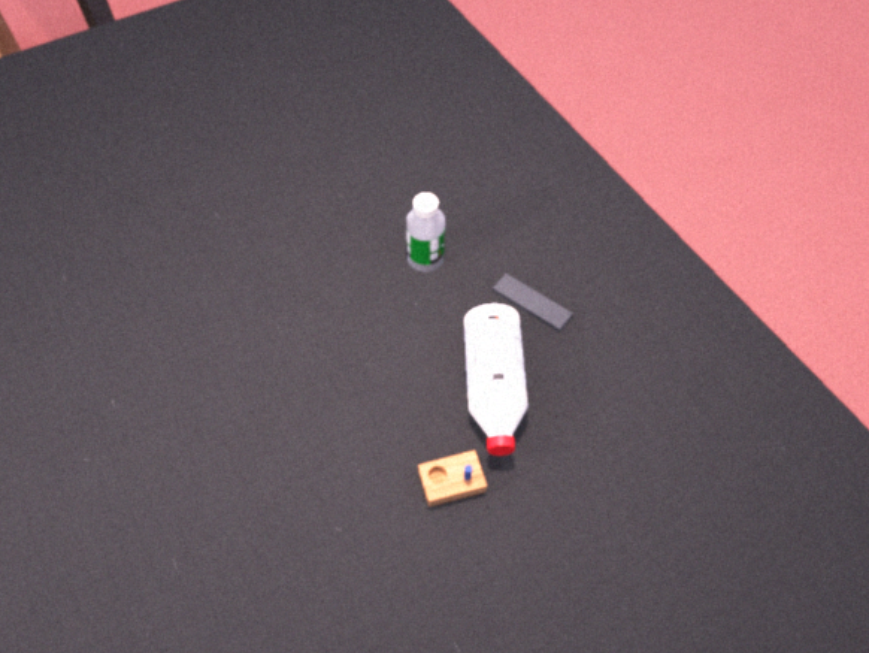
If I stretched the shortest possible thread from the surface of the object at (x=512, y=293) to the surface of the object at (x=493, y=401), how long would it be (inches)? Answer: 1.6
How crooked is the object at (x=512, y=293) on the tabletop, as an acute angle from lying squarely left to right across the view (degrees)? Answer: 38
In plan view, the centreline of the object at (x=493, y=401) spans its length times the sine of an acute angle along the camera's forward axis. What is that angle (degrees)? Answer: 89
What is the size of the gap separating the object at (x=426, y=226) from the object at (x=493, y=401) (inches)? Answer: 4.3
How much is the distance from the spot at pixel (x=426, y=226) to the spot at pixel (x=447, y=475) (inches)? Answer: 12.3
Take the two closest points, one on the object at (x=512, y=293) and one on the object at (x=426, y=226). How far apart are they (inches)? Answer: 3.2
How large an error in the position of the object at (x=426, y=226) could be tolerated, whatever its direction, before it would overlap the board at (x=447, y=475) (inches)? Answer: 10.8
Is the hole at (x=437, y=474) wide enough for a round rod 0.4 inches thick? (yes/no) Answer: Yes
